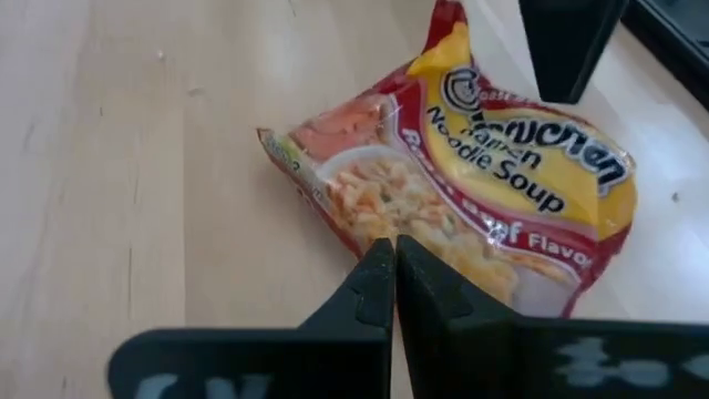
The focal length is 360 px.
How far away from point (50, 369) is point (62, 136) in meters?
0.095

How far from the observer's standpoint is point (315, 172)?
0.138 m

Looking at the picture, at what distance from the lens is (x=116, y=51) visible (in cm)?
18.6

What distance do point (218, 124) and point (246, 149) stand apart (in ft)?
0.065

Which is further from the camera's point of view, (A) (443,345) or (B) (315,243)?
(B) (315,243)

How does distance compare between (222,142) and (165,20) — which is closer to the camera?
(222,142)

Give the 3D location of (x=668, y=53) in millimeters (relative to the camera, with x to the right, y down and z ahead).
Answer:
(271, -125, 308)

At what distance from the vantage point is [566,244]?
4.83 inches

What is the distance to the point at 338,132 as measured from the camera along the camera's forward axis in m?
0.146

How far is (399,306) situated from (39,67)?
200 mm

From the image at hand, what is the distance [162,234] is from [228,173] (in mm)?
38

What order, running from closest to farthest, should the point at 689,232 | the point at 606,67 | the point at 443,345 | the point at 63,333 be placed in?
the point at 443,345
the point at 63,333
the point at 689,232
the point at 606,67

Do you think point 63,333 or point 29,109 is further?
point 29,109

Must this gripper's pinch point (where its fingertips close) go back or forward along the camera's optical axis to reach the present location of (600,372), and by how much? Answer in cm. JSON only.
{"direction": "back", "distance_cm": 7.3}

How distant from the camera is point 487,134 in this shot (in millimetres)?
138

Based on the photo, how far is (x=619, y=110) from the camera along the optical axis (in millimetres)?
259

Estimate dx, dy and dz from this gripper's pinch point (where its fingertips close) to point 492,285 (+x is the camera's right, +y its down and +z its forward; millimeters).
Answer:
(36, 10, 11)

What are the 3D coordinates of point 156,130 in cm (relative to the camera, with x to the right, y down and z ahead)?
(-9.1, -3.2, 16.5)

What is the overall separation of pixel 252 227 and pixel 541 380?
12.8cm

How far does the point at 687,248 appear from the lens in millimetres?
198

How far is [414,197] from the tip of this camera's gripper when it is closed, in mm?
32

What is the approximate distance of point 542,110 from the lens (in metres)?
0.136

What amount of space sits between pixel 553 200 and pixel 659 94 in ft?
0.817

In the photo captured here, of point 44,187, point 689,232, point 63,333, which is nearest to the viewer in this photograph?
point 63,333

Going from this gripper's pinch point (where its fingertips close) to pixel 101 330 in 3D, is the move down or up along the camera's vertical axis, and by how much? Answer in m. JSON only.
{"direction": "down", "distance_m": 0.025}

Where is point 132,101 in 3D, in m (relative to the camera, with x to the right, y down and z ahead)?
(-0.106, -0.047, 0.170)

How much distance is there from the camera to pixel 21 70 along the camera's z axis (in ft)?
0.545
